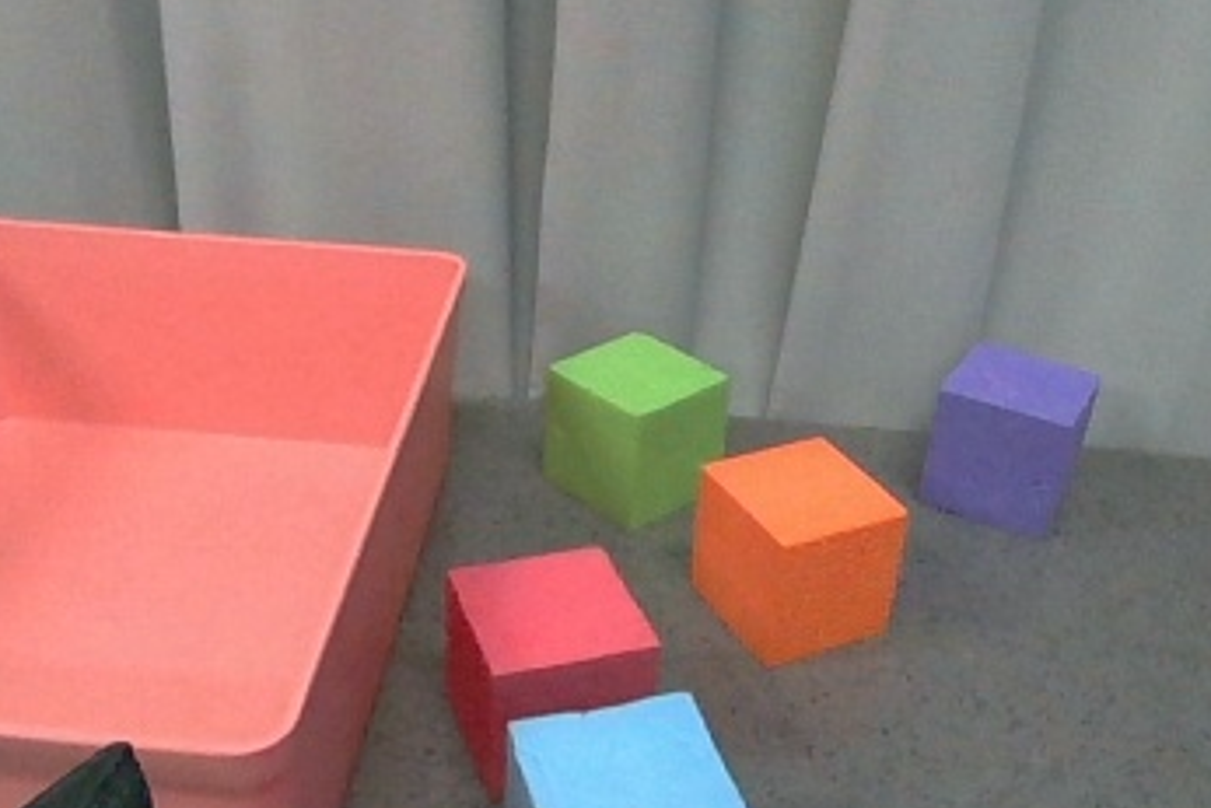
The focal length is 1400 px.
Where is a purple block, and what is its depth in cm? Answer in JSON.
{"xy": [1013, 410], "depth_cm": 62.0}
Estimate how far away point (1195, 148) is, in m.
0.628
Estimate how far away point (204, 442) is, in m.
0.670
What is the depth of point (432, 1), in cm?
62.1
